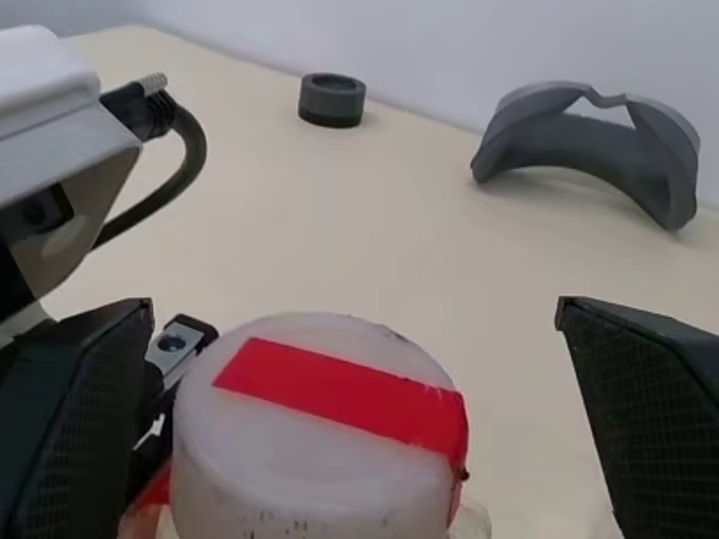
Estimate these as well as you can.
1. How far is pixel 229,346 from me, looking through this camera? Measure in centimeters.
11.4
2. How much distance separates the camera from the white cap near 321,474? Measure in centimeters.
9.3
3. Farther one, pixel 147,108 or pixel 44,259?
pixel 147,108
4. whats closer to the camera pixel 353,421 or pixel 508,178
pixel 353,421
